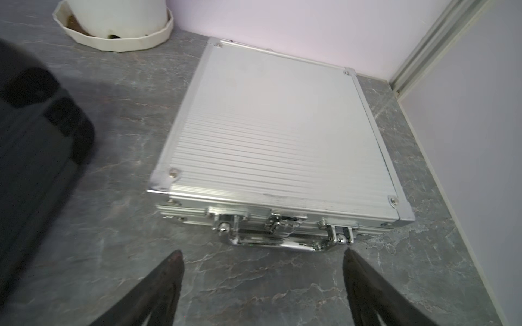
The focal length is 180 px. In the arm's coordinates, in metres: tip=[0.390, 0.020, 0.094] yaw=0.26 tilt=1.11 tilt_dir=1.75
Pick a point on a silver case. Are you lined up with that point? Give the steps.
Silver case: pixel (274, 169)
Where the gripper would land, going straight down: (247, 280)
Gap right in the picture ≈ 0.012 m
Gap up in the picture ≈ 0.067 m
Picture right, in the arm's axes = (cos(yaw), sin(yaw)) = (cos(0.26), sin(0.26)) = (0.966, 0.257)
Picture up, in the arm's axes = (-sin(yaw), cos(yaw)) = (-0.257, 0.966)
Move = gap right × picture right + gap up × picture up = 0.012 × (0.966, 0.257) + 0.067 × (-0.257, 0.966) = (-0.006, 0.068) m
New position = tip + move = (0.390, 0.020) + (-0.006, 0.068) = (0.384, 0.088) m
Length of the move = √((-0.006)² + 0.068²) = 0.068 m
Lined up (within 0.02 m)? 0.068 ≥ 0.02, so no
